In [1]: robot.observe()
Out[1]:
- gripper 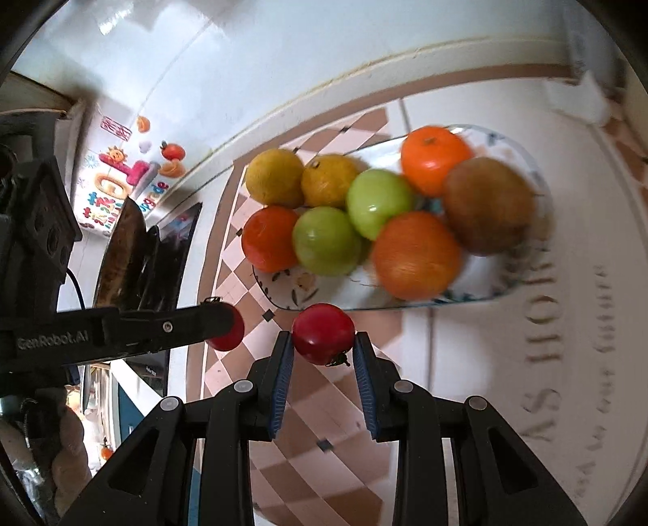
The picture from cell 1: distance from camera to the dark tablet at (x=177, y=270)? About 43.0 centimetres
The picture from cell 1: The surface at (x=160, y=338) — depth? About 9.6 centimetres
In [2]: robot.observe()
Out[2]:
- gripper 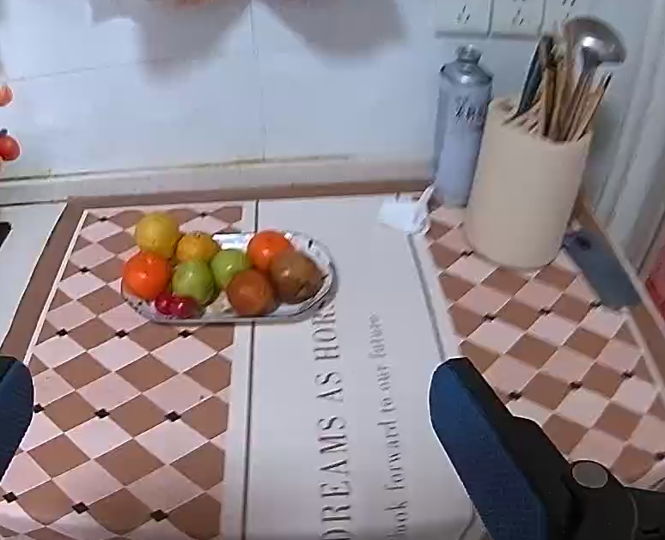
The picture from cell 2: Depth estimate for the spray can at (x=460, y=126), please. About 72.1 centimetres
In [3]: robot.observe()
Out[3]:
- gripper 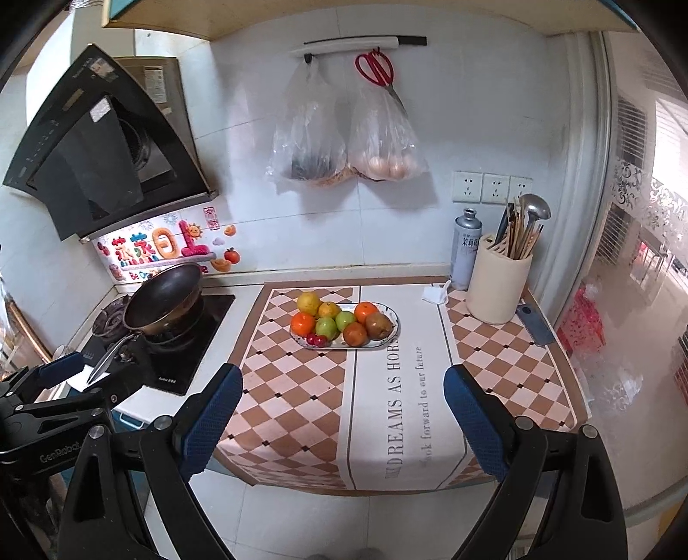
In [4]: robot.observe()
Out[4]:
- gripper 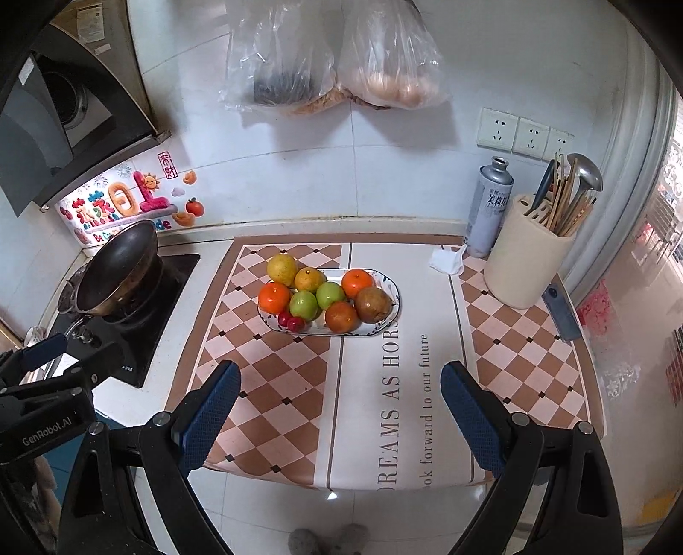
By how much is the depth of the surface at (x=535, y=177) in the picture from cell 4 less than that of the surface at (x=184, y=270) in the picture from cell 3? 31.3 centimetres
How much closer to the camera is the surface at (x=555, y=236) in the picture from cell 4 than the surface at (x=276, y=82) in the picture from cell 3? 16.4 centimetres
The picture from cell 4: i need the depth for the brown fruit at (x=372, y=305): About 43.7 centimetres
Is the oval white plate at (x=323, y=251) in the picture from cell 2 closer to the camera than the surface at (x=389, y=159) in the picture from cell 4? No
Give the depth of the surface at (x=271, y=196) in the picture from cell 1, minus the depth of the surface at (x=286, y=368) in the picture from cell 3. -38.0 centimetres
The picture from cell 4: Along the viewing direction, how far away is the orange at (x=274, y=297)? About 47.3 centimetres
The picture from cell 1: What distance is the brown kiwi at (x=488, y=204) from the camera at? About 10.7 centimetres
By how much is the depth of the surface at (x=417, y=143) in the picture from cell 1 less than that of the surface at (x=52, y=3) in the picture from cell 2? 43.8 centimetres
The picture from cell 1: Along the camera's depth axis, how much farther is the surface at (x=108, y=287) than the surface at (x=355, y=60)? About 6.8 centimetres
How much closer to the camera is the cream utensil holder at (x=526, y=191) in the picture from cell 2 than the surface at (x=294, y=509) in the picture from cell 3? 22.6 centimetres
